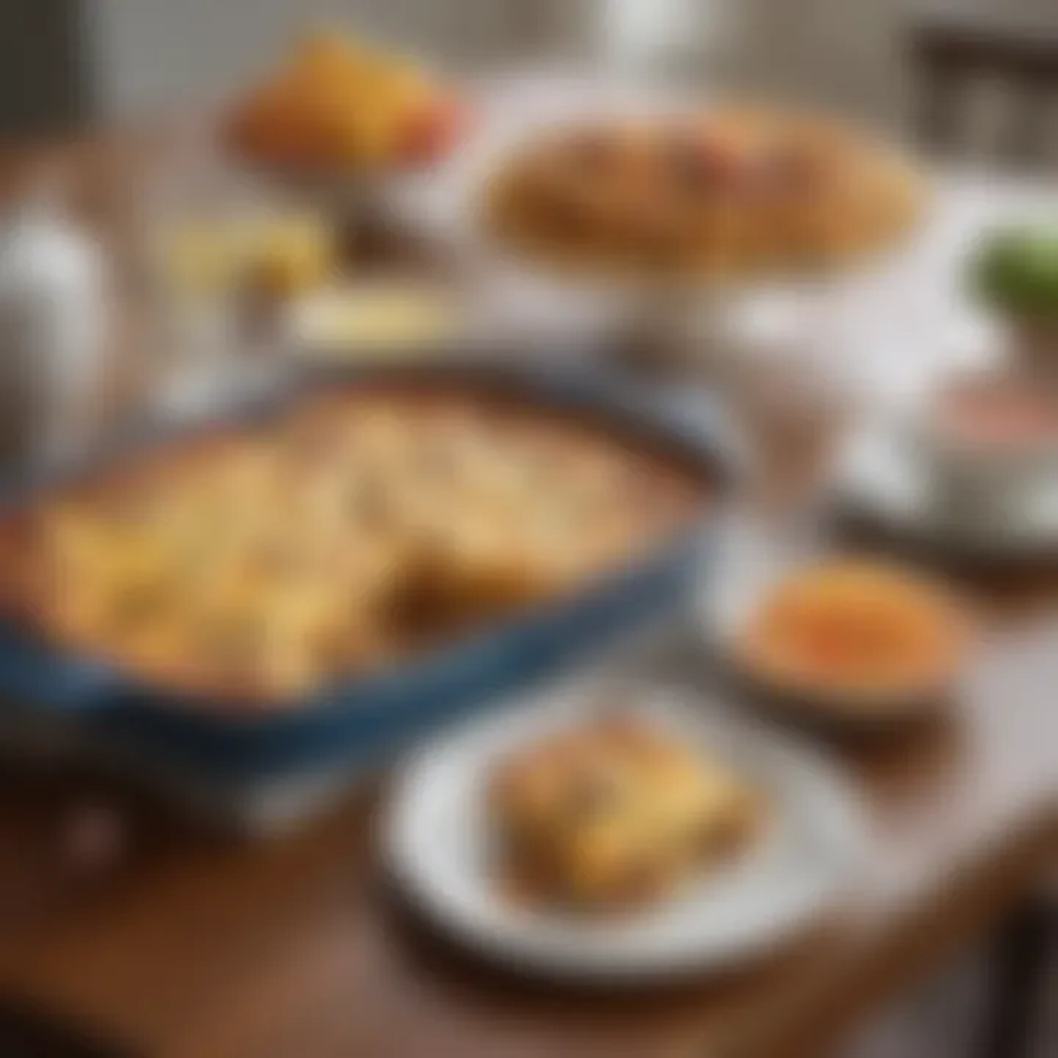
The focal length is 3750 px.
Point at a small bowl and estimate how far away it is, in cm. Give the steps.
Position in the image: (842, 694)
Opposite edges: (713, 641), (960, 664)
Span in pixels = √((960 − 713)² + (664 − 641)²) = 248 px
Real span ≈ 10.6 cm
Distance from the camera = focal length × real span ÷ span in pixels = 3750 × 10.6 ÷ 248 = 160.3 cm
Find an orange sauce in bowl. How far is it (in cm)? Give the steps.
Position in the image: (855, 632)
Opposite edges: (744, 632), (964, 629)
Span in pixels = √((964 − 744)² + (632 − 629)²) = 220 px
Real span ≈ 9.7 cm
Distance from the camera = focal length × real span ÷ span in pixels = 3750 × 9.7 ÷ 220 = 165.3 cm
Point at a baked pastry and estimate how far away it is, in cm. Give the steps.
Position in the image: (335, 540)
Opposite edges: (12, 592), (694, 475)
Span in pixels = √((694 − 12)² + (592 − 475)²) = 692 px
Real span ≈ 30.3 cm
Distance from the camera = focal length × real span ÷ span in pixels = 3750 × 30.3 ÷ 692 = 164.2 cm
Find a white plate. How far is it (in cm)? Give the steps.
Position in the image: (650, 935)
Opposite edges: (385, 847), (857, 855)
Span in pixels = √((857 − 385)² + (855 − 847)²) = 472 px
Real span ≈ 18.5 cm
Distance from the camera = focal length × real span ÷ span in pixels = 3750 × 18.5 ÷ 472 = 147.0 cm
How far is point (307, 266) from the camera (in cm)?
204.3
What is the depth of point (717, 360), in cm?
201.3
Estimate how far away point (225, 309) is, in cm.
199.6
